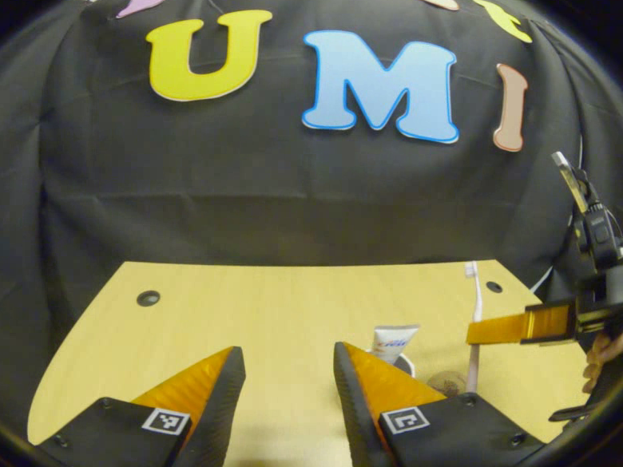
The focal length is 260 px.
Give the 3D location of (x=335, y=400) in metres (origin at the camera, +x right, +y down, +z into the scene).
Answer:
(0.041, 0.276, 0.294)

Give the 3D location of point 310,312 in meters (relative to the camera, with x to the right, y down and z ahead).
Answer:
(-0.001, 0.178, 0.479)

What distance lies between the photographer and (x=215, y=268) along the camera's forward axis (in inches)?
23.29

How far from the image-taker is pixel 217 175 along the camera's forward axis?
0.592m

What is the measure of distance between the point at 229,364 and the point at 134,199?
694mm

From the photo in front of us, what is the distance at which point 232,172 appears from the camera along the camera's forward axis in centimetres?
59.3

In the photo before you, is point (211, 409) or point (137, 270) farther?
point (137, 270)

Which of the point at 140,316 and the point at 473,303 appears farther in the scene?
the point at 473,303

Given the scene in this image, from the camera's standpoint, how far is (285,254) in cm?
69.0

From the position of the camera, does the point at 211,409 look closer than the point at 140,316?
Yes

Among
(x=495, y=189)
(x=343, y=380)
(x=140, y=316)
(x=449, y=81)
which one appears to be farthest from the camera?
(x=495, y=189)

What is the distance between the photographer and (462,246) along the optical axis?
693mm

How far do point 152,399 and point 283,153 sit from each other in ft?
1.941

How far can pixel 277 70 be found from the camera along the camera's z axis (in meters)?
0.484

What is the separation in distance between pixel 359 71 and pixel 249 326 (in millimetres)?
680

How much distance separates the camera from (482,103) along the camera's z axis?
0.491 meters

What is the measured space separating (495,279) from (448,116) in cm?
54.7

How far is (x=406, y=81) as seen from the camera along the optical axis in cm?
48.8

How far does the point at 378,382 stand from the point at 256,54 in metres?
0.699

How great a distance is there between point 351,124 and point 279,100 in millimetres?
180

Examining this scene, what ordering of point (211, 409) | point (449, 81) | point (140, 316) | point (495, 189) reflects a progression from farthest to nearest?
point (495, 189) → point (449, 81) → point (140, 316) → point (211, 409)

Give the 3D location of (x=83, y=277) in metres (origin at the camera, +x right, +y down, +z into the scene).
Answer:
(-0.848, 0.183, 0.647)

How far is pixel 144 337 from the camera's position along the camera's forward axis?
354mm
